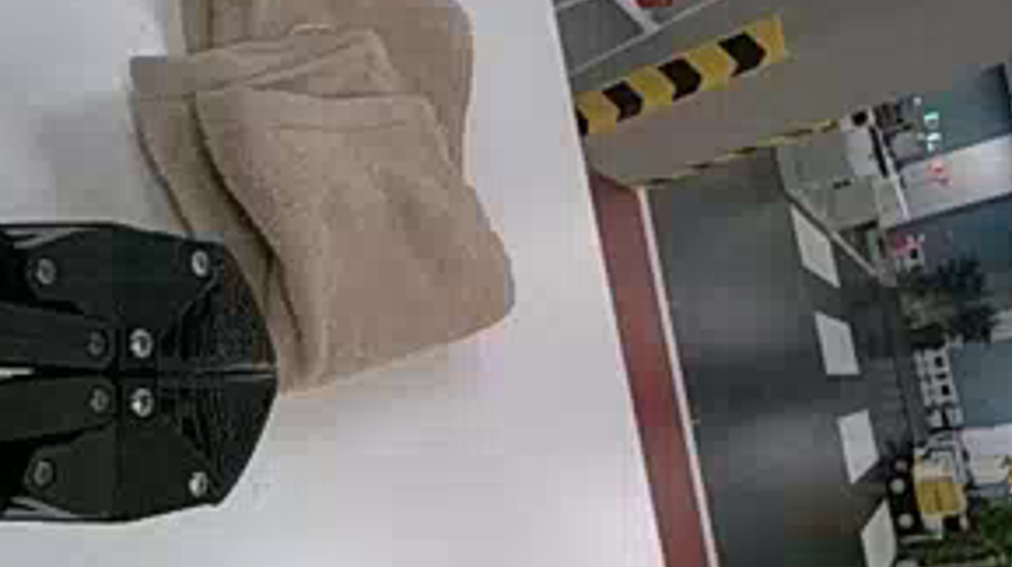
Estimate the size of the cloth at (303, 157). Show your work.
Physical size ≈ 15.7 cm
Edge pixels: (249, 44), (400, 356)
Size in the image = √((400 - 249)² + (356 - 44)²) = 347 px
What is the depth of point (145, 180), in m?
0.30
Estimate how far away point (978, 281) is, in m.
11.63
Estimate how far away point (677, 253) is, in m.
3.64
